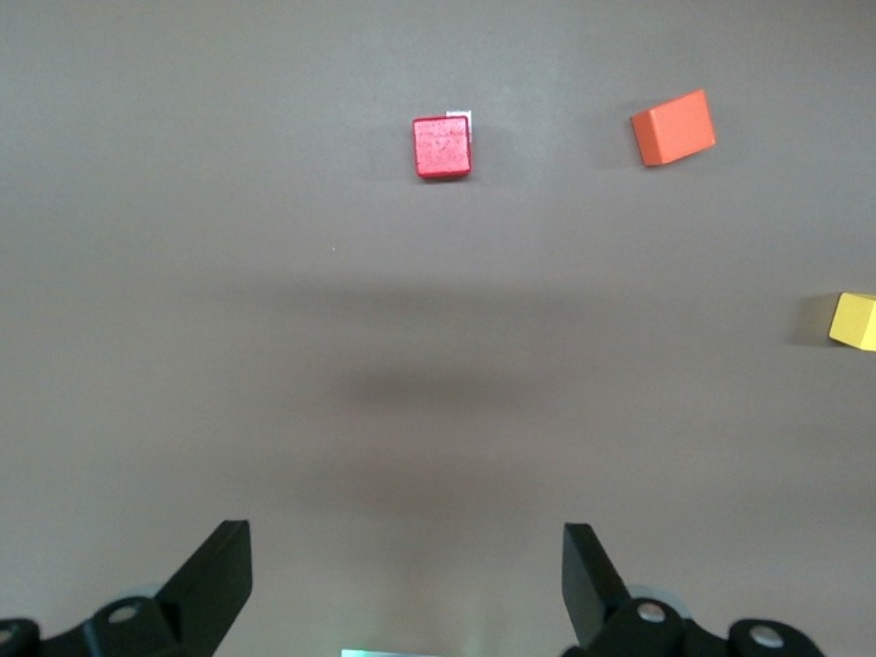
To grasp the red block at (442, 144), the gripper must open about 49 mm.
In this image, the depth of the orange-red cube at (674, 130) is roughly 472 mm.
